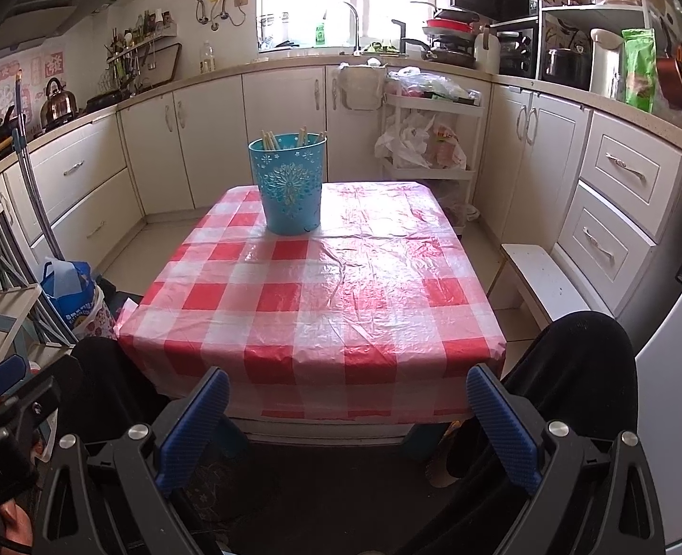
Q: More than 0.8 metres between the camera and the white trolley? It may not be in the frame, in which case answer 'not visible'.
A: Yes
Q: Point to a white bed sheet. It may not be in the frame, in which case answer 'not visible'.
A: not visible
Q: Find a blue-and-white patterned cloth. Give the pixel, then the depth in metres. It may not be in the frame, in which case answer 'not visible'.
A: not visible
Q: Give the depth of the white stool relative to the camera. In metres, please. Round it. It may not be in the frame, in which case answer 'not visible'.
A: Close to 0.67 metres.
